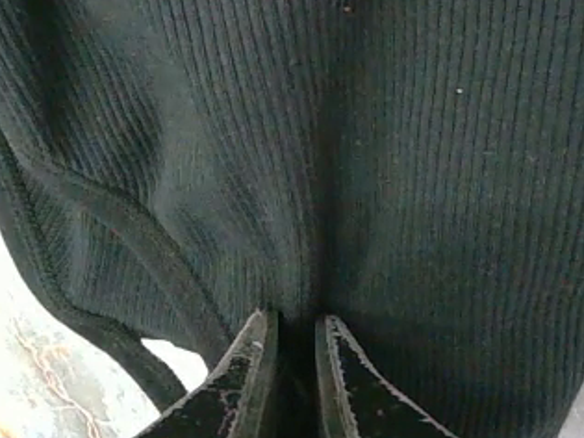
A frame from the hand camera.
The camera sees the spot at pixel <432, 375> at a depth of 135 millimetres.
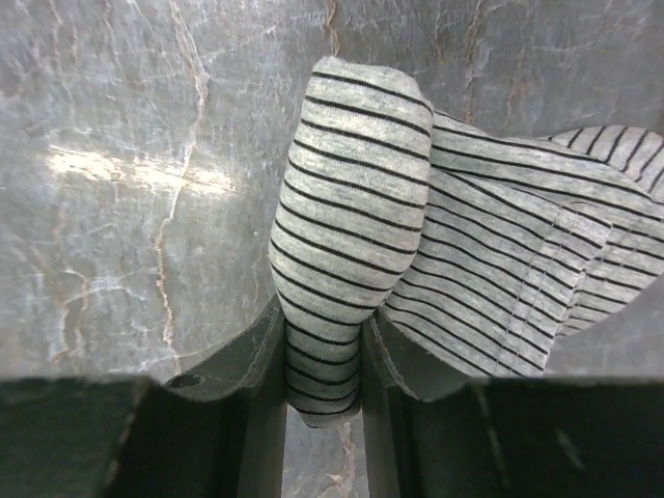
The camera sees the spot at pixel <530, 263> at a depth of 134 millimetres.
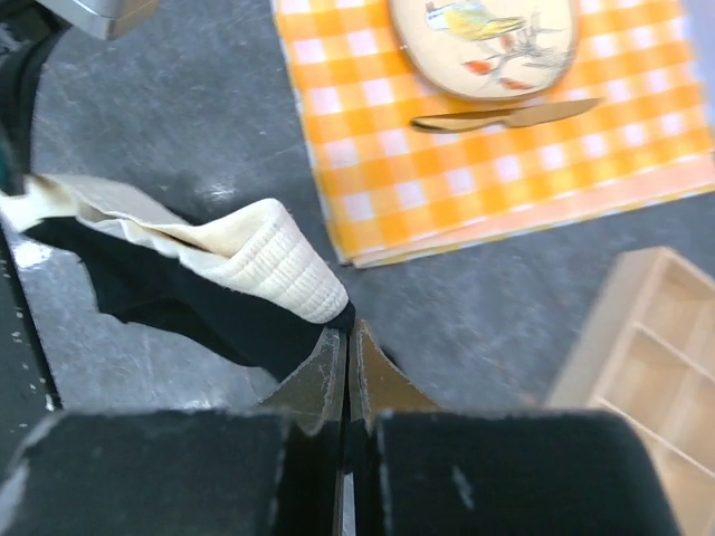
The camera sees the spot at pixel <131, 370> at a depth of 345 millimetres.
